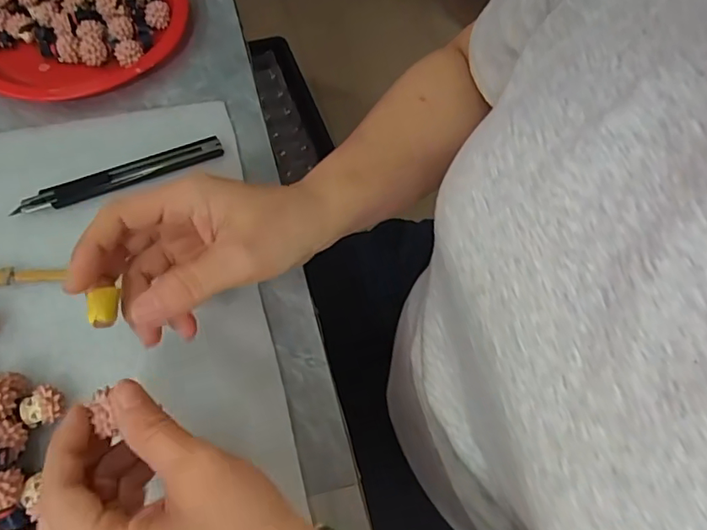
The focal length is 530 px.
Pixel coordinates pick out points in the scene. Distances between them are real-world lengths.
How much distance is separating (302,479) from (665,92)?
9.59 inches

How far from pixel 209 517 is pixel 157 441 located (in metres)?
0.037

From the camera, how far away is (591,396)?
223 mm

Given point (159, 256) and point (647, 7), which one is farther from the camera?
point (159, 256)

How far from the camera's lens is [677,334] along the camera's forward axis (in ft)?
0.642

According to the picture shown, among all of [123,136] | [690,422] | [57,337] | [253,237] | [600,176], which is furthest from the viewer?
[123,136]

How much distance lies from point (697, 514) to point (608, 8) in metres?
0.187

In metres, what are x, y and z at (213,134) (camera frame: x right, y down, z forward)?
(-0.099, -0.092, 0.359)

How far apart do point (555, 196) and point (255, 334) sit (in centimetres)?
18.2

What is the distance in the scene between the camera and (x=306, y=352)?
325 millimetres

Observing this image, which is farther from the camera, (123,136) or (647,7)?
(123,136)

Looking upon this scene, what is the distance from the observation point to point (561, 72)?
23.7cm

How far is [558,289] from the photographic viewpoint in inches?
9.31

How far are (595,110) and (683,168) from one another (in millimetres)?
43

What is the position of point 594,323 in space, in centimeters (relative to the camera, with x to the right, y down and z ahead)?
(9.0, 2.1, 22.3)

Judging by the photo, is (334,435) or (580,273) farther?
(334,435)

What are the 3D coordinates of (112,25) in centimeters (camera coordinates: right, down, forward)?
(-18.3, -18.2, 37.0)

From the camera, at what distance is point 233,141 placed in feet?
1.187

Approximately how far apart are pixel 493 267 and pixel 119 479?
19.6 centimetres

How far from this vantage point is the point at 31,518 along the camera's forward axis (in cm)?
25.2

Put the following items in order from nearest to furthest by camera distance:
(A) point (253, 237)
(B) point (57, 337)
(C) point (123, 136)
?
1. (A) point (253, 237)
2. (B) point (57, 337)
3. (C) point (123, 136)

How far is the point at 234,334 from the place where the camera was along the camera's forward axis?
31.9cm

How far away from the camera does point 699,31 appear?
7.33 inches
